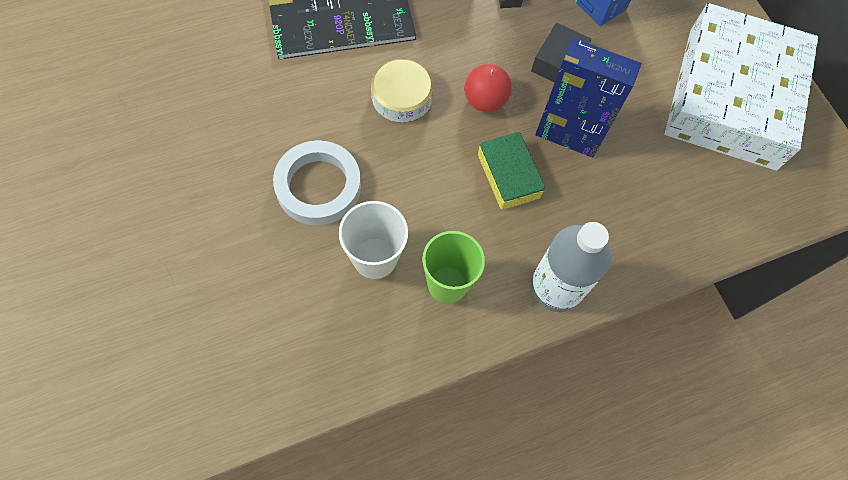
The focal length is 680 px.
1. What is the direct line distance between the box at (743, 87) and the cup at (373, 237)?
(A) 0.53 m (B) 0.13 m (C) 0.27 m (D) 1.07 m
A
2. nearer the camera? the box at (743, 87) or the bottle at (571, 266)
(A) the bottle (B) the box
A
3. Depth comparison between the can at (402, 90) and pixel (546, 361): which is farther?
(A) pixel (546, 361) (B) the can at (402, 90)
A
4. Can you tell me whether pixel (473, 2) or the cup at (373, 237) is closer to the camera?
(A) pixel (473, 2) (B) the cup at (373, 237)
B
